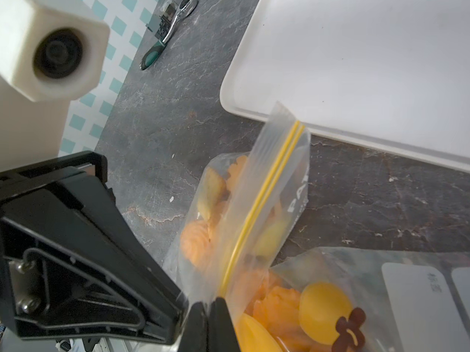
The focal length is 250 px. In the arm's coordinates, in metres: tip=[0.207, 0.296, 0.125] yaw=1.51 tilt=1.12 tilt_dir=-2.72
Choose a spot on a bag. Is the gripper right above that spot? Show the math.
Bag: at (395, 329)
Where the gripper would land: (299, 320)
Error right in the picture: about 0.047 m
Error up in the picture: about -0.003 m
Picture right, in the arm's axes = (cos(yaw), sin(yaw)) = (cos(1.51), sin(1.51)) = (0.061, 0.998)
Picture up, in the arm's axes = (-sin(yaw), cos(yaw)) = (-0.998, 0.061)
Move = error right * picture right + error up * picture up = 0.047 * (0.061, 0.998) + (-0.003) * (-0.998, 0.061) = (0.006, 0.047) m
New position = tip + move = (0.207, 0.296) + (0.006, 0.047) = (0.213, 0.343) m
Distance to move = sqrt(0.006^2 + 0.047^2) = 0.047 m
Lined up (within 0.02 m)? 0.047 >= 0.02, so no
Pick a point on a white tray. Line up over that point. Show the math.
White tray: at (368, 43)
Where the gripper would land: (299, 320)
Error right in the picture: about 0.076 m
Error up in the picture: about 0.183 m
Picture right, in the arm's axes = (cos(yaw), sin(yaw)) = (cos(1.51), sin(1.51)) = (0.061, 0.998)
Picture up, in the arm's axes = (-sin(yaw), cos(yaw)) = (-0.998, 0.061)
Move = error right * picture right + error up * picture up = 0.076 * (0.061, 0.998) + 0.183 * (-0.998, 0.061) = (-0.178, 0.087) m
New position = tip + move = (0.207, 0.296) + (-0.178, 0.087) = (0.029, 0.383) m
Distance to move = sqrt((-0.178)^2 + 0.087^2) = 0.198 m
Lined up already (within 0.02 m)? 0.198 >= 0.02, so no
